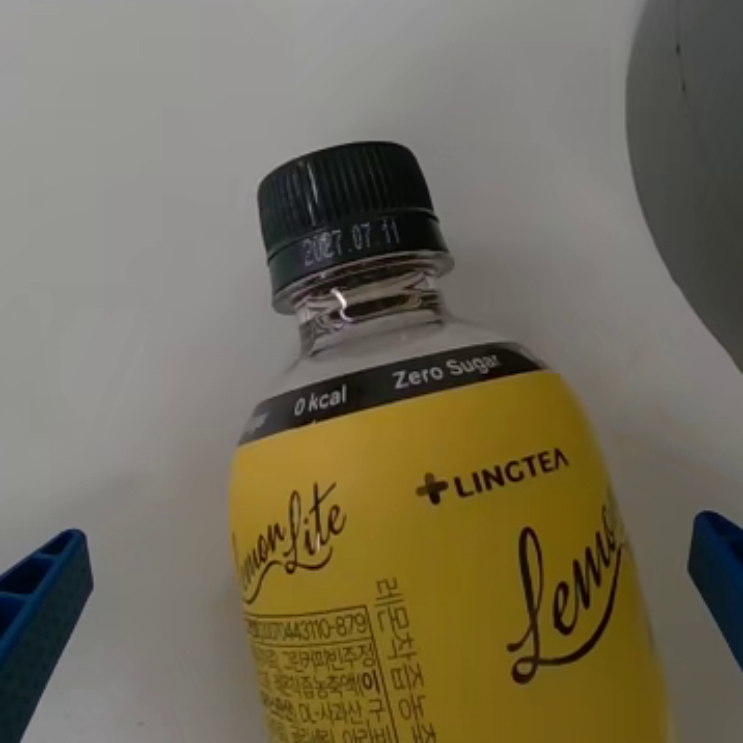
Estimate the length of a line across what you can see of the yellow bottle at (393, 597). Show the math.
Real size ≈ 5.9 cm
Endpoints: (247, 638), (625, 534)
Size in pixels = √((625 − 247)² + (638 − 534)²) = 392 px
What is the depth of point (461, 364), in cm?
11.8
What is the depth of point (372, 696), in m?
0.106
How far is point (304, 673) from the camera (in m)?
0.111
